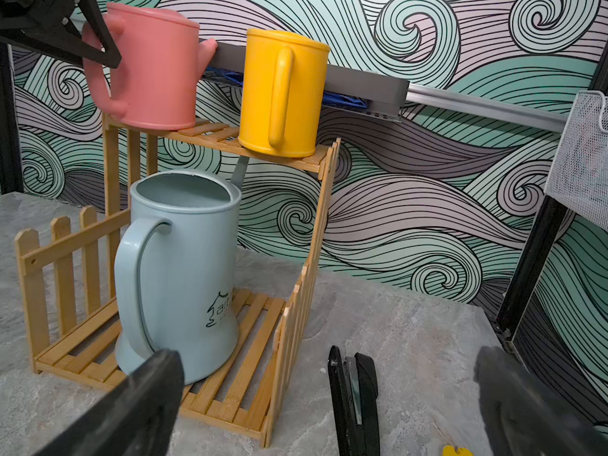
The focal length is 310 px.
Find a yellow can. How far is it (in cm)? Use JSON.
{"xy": [285, 59], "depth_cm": 29.8}
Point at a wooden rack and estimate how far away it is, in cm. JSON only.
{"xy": [79, 358], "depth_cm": 36.4}
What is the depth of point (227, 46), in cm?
46.3
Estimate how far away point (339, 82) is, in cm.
45.4
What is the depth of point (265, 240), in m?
0.707
